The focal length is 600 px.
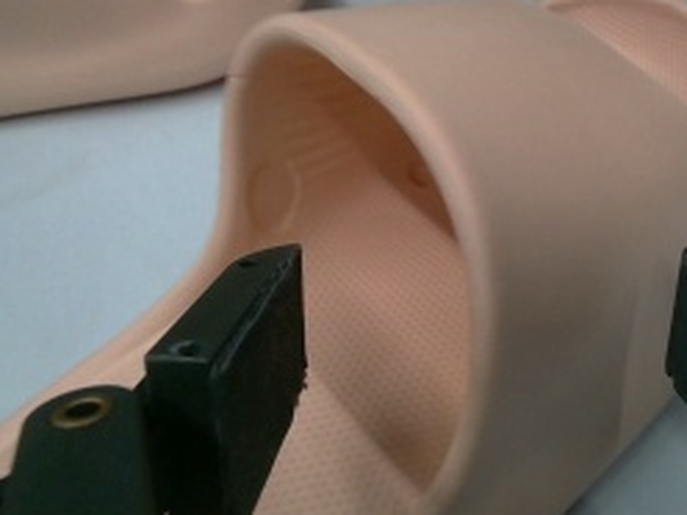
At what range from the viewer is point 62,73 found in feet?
0.847

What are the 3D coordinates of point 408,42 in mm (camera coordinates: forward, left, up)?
(103, -11, 37)

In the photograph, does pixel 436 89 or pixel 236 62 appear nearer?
pixel 436 89

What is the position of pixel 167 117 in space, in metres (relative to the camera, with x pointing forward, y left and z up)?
(0.252, 0.069, 0.056)

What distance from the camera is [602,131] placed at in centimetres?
10.5

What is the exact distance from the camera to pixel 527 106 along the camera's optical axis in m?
0.100

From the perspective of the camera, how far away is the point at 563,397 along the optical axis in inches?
3.92

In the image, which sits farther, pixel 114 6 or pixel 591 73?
pixel 114 6

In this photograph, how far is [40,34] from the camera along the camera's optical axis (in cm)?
25.0

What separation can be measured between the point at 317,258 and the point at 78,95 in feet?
0.536

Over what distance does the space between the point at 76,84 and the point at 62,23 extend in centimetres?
2.4

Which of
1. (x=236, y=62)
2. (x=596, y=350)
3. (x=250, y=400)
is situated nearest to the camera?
(x=250, y=400)

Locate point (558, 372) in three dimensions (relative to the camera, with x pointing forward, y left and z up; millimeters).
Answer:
(97, -36, -19)

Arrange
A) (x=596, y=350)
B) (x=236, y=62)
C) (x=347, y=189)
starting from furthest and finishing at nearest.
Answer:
1. (x=347, y=189)
2. (x=236, y=62)
3. (x=596, y=350)

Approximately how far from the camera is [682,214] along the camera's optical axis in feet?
0.364

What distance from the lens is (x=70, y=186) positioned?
0.779ft

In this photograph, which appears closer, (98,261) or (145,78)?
(98,261)

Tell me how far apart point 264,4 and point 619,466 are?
0.699 ft

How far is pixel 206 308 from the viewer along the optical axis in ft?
0.267

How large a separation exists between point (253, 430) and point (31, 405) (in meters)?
0.101

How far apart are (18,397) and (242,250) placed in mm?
84

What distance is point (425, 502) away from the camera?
0.097 meters

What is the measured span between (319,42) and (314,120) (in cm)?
4.0
